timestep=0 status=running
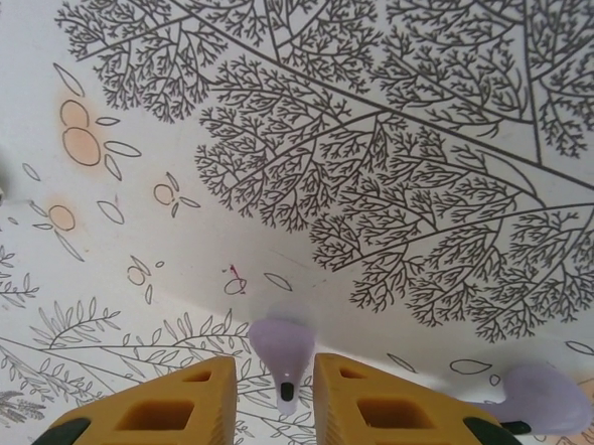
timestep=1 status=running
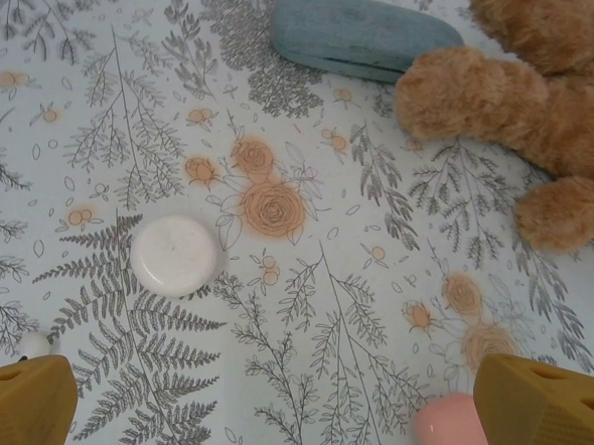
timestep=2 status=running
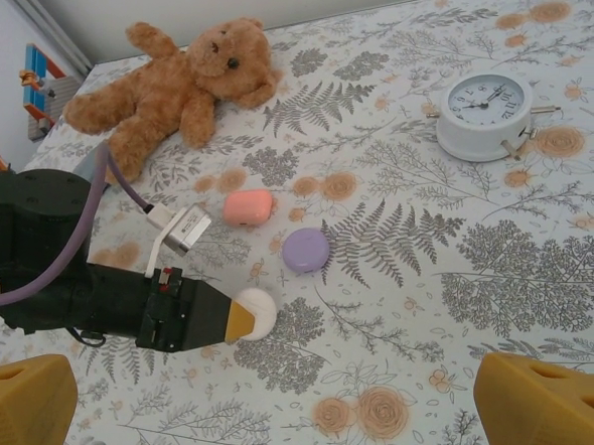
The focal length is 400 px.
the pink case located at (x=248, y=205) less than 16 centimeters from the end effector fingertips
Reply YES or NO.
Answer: NO
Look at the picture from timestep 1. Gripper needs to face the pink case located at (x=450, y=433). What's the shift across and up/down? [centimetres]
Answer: Right by 9.7 centimeters, down by 12.3 centimeters
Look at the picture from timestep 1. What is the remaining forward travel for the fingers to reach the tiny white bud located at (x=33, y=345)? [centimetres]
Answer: 9.0 centimeters
